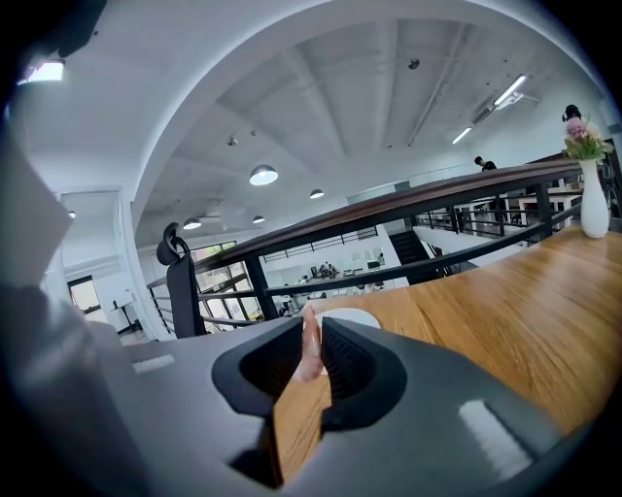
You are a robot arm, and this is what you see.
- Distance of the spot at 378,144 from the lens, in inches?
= 167
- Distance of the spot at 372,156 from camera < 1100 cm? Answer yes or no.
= yes
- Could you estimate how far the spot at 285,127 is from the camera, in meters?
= 2.92
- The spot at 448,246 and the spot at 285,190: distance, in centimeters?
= 606
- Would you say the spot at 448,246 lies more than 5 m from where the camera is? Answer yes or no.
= no
